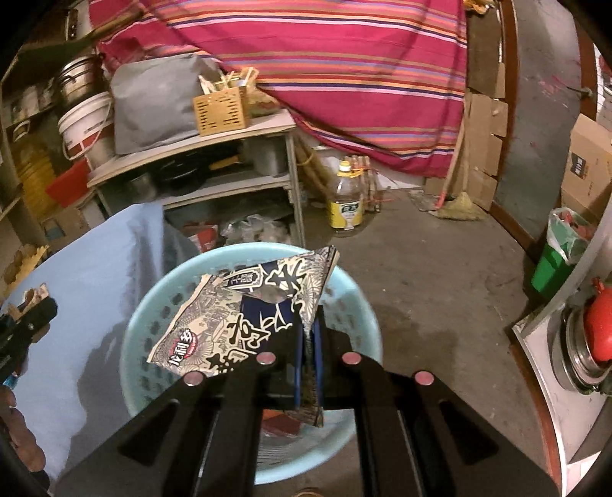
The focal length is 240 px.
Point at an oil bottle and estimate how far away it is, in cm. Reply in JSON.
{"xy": [345, 202], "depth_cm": 95.9}
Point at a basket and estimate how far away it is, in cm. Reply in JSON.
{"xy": [222, 111], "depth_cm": 56.3}
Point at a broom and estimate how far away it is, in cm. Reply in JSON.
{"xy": [459, 209], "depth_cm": 110.8}
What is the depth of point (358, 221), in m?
1.031
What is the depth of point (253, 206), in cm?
100.5
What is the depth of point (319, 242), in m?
1.058
